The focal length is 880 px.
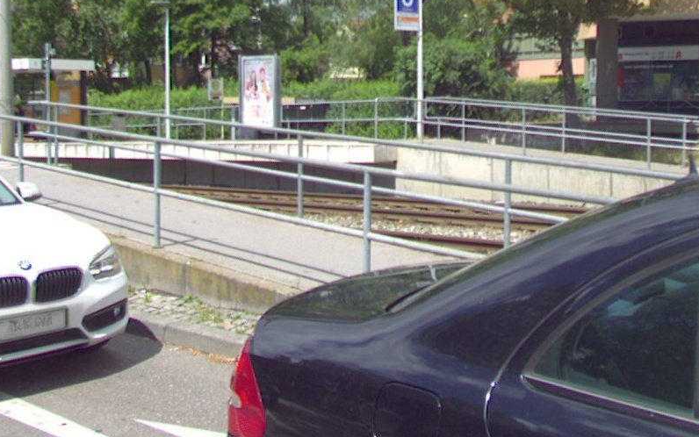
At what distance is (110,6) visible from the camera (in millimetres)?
53943

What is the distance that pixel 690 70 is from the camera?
98.2ft

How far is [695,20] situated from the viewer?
93.8 feet

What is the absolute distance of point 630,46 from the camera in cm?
3066

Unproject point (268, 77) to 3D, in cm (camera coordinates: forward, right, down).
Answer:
(2246, -210, -357)

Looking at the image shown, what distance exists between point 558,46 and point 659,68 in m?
5.39

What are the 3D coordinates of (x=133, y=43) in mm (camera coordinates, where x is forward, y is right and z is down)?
(52949, -13201, -10426)

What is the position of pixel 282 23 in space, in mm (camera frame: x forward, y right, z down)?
(54199, -4236, -11952)

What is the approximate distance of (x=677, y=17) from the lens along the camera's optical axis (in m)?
27.9

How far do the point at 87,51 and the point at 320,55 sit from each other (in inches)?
562

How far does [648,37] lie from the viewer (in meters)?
30.5

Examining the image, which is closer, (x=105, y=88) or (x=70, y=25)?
(x=70, y=25)

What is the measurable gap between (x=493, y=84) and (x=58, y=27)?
34.7 metres

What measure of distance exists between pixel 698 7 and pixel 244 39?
3059 cm

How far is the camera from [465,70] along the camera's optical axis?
29.7 meters

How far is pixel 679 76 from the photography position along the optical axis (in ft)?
99.1

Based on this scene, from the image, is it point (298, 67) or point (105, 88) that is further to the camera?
point (105, 88)

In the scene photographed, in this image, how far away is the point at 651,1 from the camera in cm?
2671

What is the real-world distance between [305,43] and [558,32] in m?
39.7

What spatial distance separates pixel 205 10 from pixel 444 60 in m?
23.0
